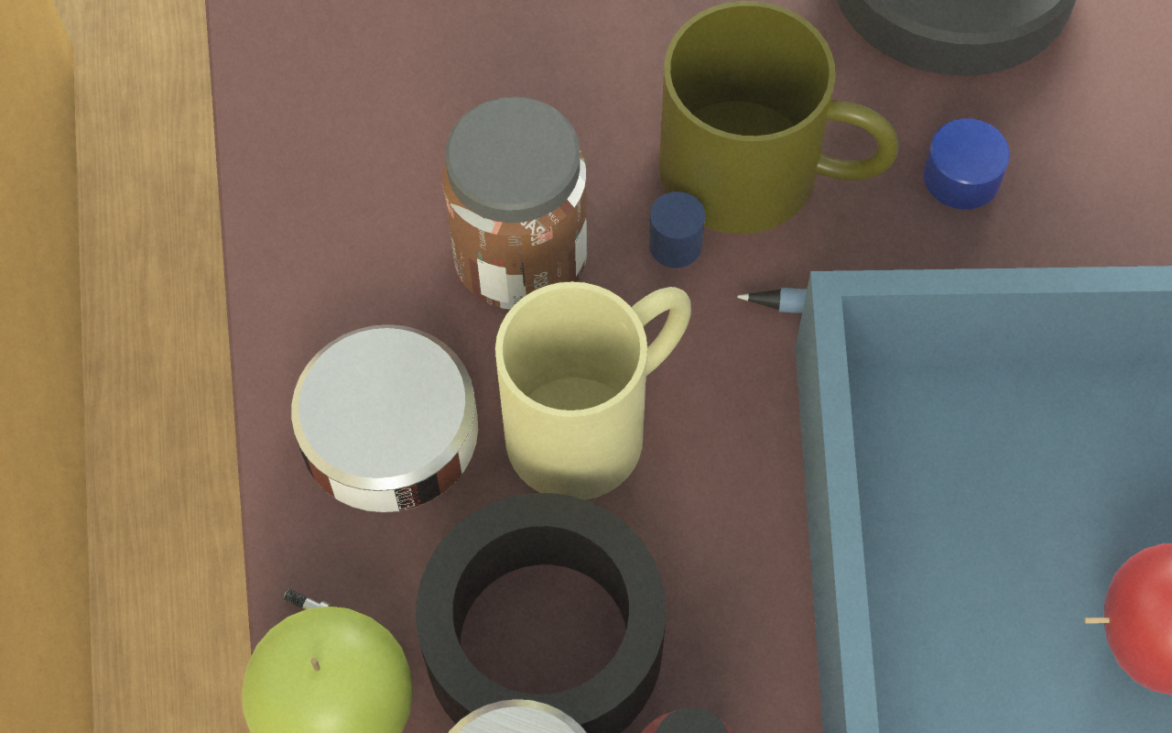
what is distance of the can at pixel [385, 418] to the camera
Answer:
Approx. 33.3 inches
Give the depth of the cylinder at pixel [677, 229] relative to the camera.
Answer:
Approx. 35.3 inches
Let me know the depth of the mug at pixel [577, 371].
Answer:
Approx. 34.7 inches
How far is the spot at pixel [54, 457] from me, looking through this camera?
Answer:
Approx. 61.7 inches
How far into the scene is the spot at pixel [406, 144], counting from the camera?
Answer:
Approx. 37.6 inches
